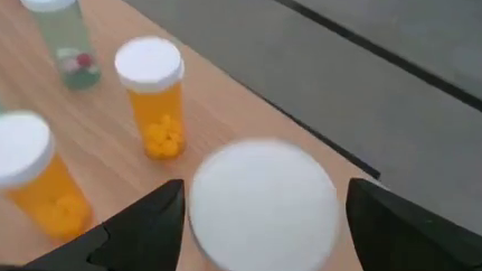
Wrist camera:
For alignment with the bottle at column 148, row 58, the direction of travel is left.
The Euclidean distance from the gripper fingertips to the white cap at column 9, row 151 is 3.3 inches.
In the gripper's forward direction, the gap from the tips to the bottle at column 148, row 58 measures 2.0 inches.
